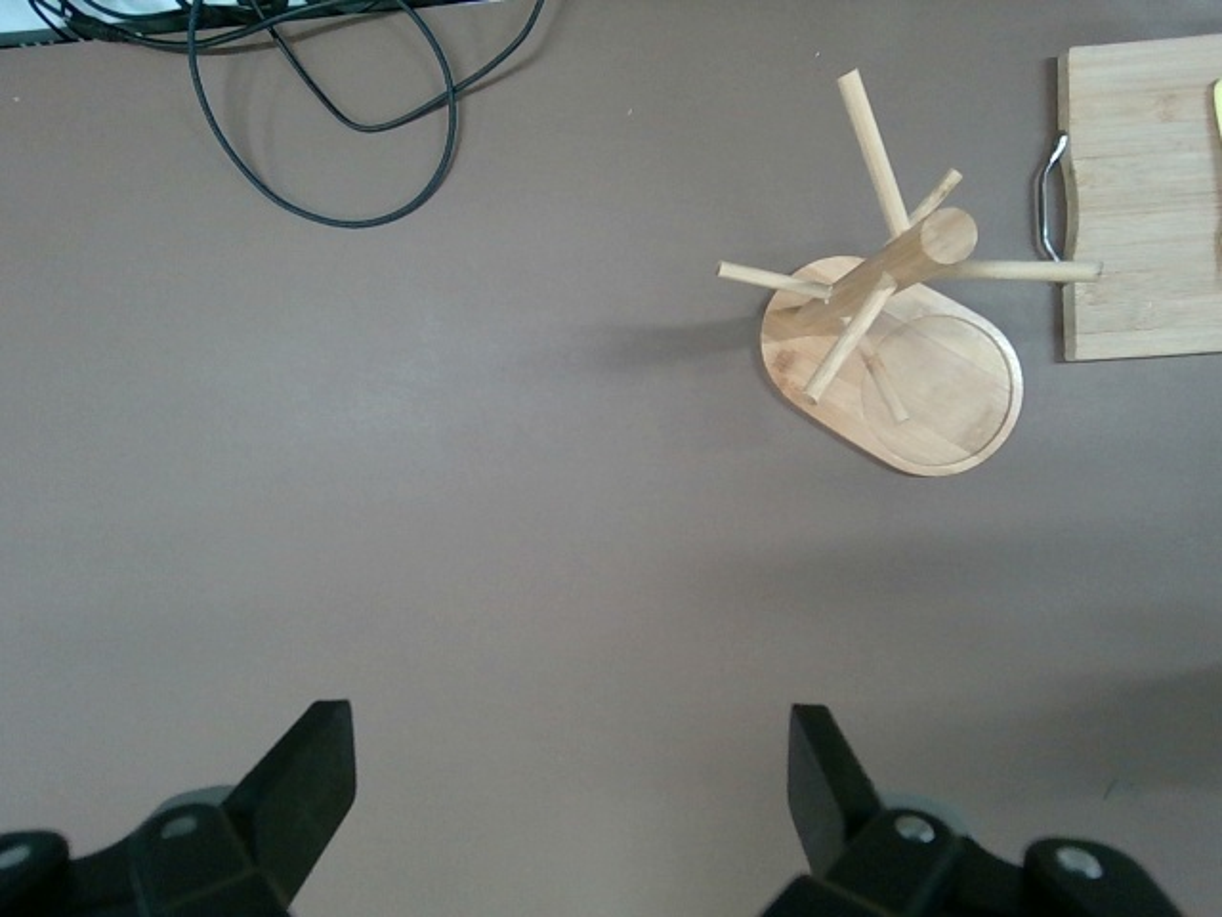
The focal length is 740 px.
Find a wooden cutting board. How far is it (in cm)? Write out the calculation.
Position in the image: (1142, 170)
Edge pixels: (1139, 42), (1139, 356)
Size in the image = 356 - 42 = 314 px
True size ~ 23.7 cm
Depth = focal length * true size / size in the image = 740 * 23.7 / 314 = 55.9 cm
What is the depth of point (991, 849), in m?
0.62
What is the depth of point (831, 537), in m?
0.61
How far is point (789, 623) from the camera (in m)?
0.62
